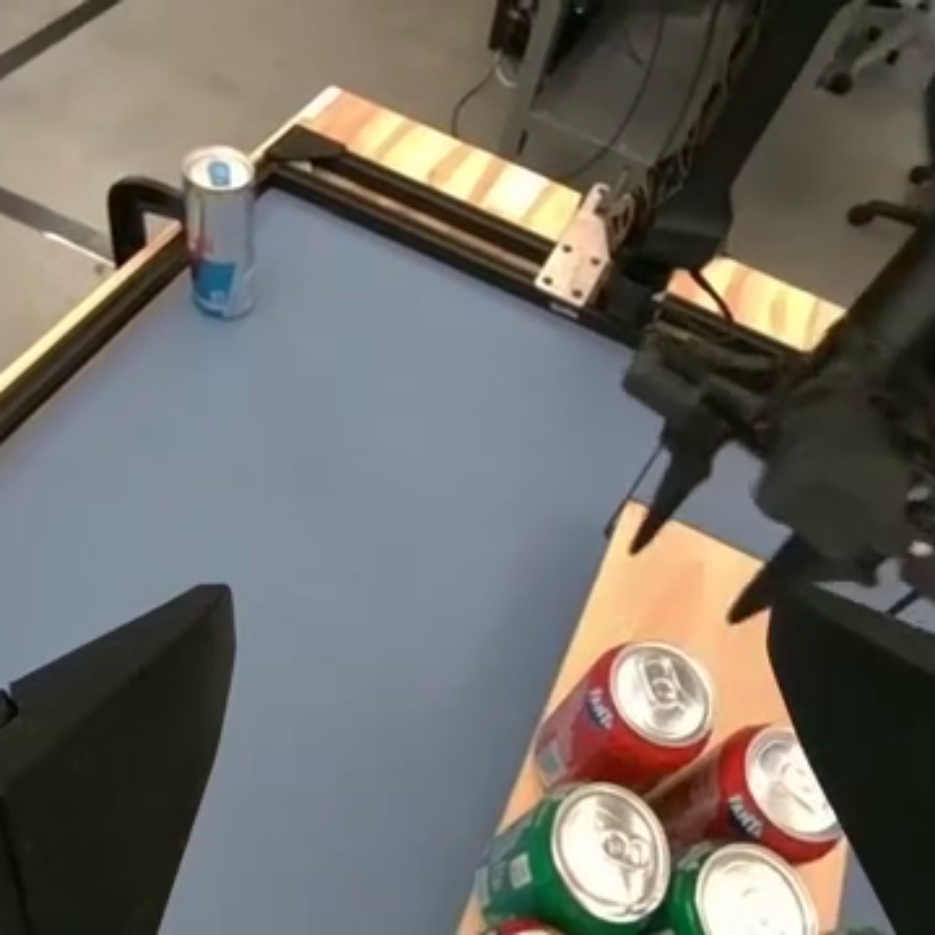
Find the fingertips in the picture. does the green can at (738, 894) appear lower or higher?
The green can at (738, 894) is lower in the picture.
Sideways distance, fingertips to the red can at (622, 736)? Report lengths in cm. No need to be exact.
From here, 8 centimeters to the right.
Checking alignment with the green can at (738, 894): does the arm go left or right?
Should be right.
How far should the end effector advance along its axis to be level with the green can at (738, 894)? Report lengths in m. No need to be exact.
Roughly 0.18 meters ahead of the tips.
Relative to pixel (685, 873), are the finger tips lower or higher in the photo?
In the photo, the finger tips appear higher than pixel (685, 873).
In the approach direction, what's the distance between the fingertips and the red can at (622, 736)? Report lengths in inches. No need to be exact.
Close to 9 inches.
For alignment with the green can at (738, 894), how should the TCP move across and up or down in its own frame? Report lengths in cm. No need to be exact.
Move 12 centimeters to the right and 24 centimeters down.
